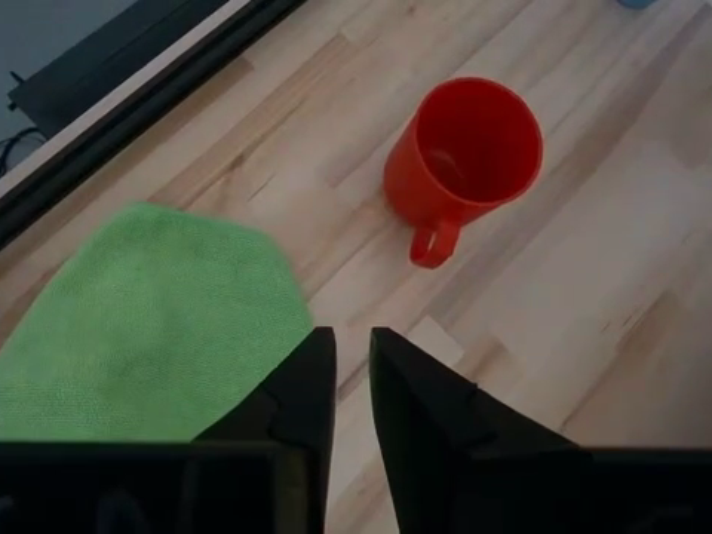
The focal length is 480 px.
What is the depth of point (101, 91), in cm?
37.0
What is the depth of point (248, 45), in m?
0.389
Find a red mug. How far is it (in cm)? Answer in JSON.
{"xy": [463, 163], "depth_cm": 37.6}
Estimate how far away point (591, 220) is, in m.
0.403
